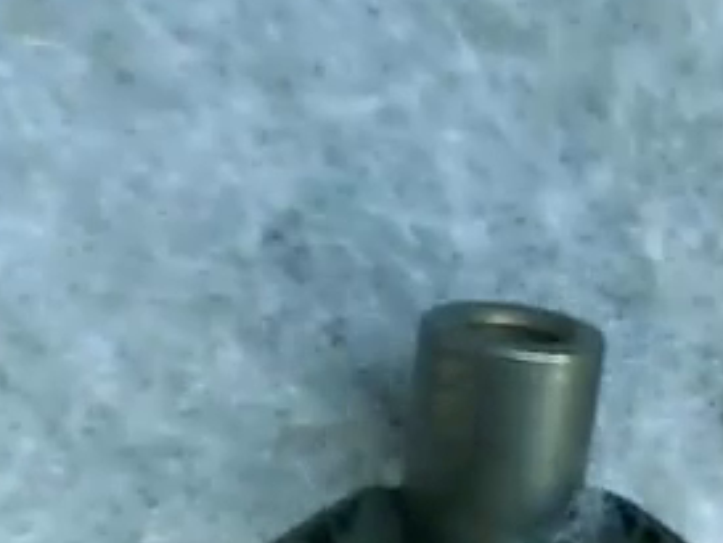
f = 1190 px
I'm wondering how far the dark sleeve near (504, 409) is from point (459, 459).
~0.7 centimetres.
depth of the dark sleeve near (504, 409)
~10.7 centimetres.
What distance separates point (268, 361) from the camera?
~13.4 centimetres.
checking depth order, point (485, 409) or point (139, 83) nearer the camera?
Point (485, 409).
